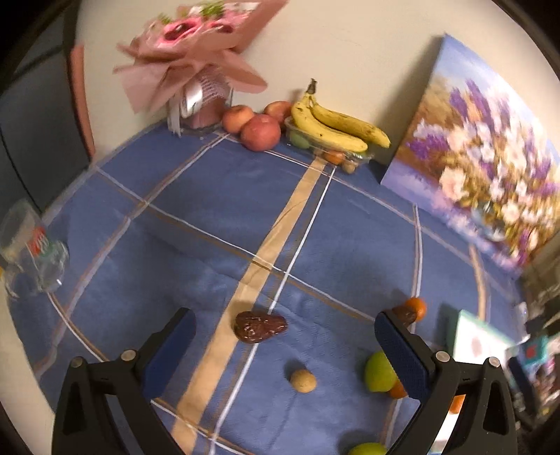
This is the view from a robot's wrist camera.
Is the spot at pixel (254,428) nearer to the camera than the spot at pixel (171,326), or the other way round?
Answer: spot at pixel (171,326)
Is the spot at pixel (107,295) nearer to the camera than the spot at pixel (425,251), or the other way round?
Answer: spot at pixel (107,295)
Is the spot at pixel (395,363) nearer to the camera than the spot at pixel (260,196), or the other way round?
Answer: spot at pixel (395,363)
The spot at pixel (218,179) — depth? Give it in centimeters. Roughly is fine.
Answer: 32
What's the as-the-crow-flies distance from the spot at pixel (260,196) to the spot at pixel (425,251)? Give it in centimeters. Roughly is fine.
Answer: 31
Now find how far the spot at pixel (171,326) is from the spot at pixel (254,428). Give it in centimeters. Roughly is fine.
Answer: 17
From the spot at pixel (218,179), how far is the spot at pixel (395,363)? Give it in centimeters. Roughly is fine.
Answer: 33
